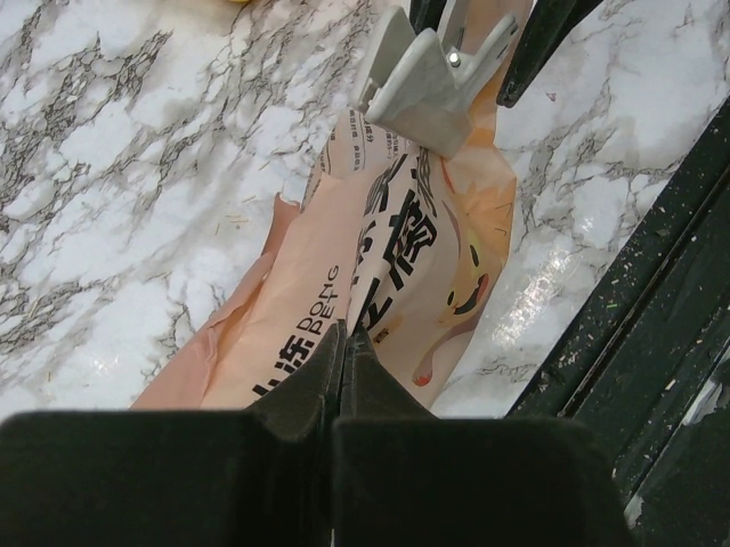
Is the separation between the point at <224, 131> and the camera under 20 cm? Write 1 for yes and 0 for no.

0

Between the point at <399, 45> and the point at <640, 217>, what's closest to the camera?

point at <399, 45>

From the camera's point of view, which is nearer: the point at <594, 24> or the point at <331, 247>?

point at <331, 247>

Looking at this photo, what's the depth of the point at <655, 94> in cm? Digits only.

34.2

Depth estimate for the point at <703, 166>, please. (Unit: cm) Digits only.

33.6

